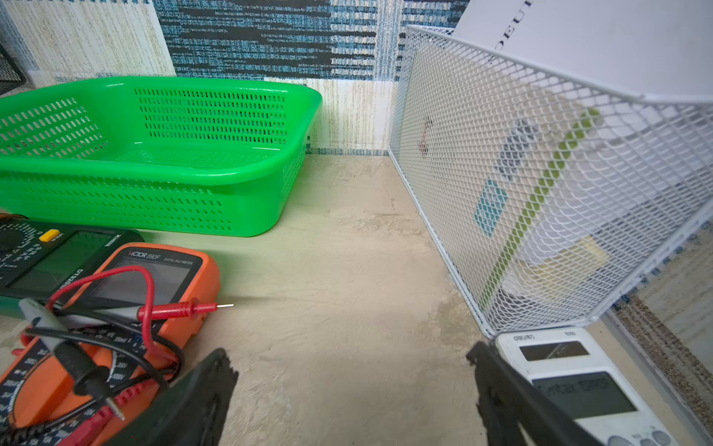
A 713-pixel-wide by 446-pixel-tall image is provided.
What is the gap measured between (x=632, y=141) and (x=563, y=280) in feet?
0.301

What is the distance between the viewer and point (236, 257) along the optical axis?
0.264 m

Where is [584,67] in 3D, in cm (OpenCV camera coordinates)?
(14.5, -8.9, 15.5)

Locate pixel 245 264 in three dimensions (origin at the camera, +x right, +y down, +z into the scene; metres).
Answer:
(-0.109, 0.041, 0.257)

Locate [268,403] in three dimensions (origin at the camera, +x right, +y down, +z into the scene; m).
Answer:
(-0.056, 0.114, 0.168)

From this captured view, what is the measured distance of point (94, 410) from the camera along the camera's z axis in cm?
12.9

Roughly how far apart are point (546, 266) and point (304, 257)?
0.204 m

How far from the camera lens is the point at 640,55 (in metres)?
0.128

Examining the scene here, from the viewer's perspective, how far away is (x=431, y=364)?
7.45 inches

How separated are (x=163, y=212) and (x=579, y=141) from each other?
1.092 ft

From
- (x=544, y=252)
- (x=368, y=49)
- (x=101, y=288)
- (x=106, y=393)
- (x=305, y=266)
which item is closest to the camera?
(x=106, y=393)

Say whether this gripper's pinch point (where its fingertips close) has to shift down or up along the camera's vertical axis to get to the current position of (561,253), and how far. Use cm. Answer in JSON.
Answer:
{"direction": "up", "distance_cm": 3.2}

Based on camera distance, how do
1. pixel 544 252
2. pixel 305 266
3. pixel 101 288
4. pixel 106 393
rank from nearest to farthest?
1. pixel 106 393
2. pixel 544 252
3. pixel 101 288
4. pixel 305 266

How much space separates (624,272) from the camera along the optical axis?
0.174 metres

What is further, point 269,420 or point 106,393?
point 269,420

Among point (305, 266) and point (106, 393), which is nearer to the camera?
point (106, 393)

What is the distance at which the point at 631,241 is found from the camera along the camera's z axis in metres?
0.153

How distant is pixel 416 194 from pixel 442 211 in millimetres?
77

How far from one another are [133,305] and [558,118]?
0.277 meters

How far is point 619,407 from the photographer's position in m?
0.159

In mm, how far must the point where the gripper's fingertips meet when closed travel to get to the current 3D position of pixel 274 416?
109

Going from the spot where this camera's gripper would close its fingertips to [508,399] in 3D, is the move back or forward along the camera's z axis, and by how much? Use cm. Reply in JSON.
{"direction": "back", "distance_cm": 1.8}

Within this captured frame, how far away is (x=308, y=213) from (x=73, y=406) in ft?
0.764

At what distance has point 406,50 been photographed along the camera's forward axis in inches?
13.68

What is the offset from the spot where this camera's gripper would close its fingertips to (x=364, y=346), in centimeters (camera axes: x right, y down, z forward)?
(0.9, 4.2, 10.3)

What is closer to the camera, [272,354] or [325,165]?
[272,354]

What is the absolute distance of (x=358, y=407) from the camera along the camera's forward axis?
168mm
